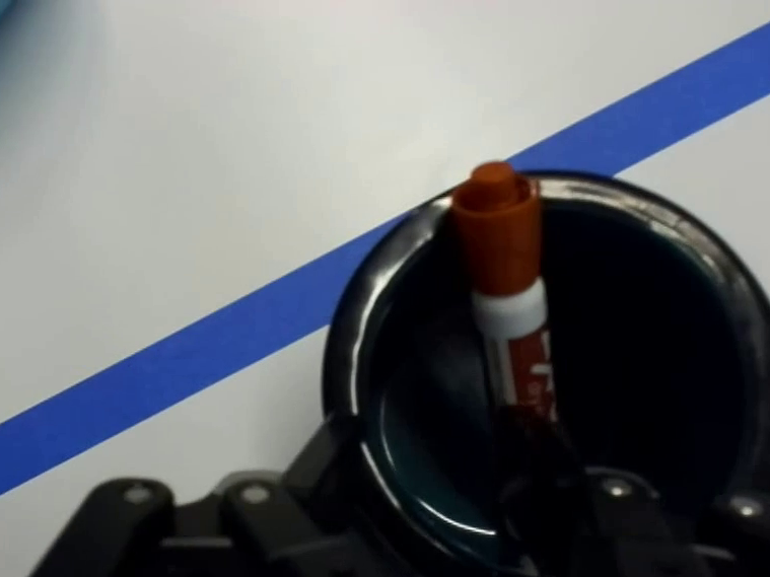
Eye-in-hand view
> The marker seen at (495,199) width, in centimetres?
Approximately 1.6 cm
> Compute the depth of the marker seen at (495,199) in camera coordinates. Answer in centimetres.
Approximately 15.7 cm
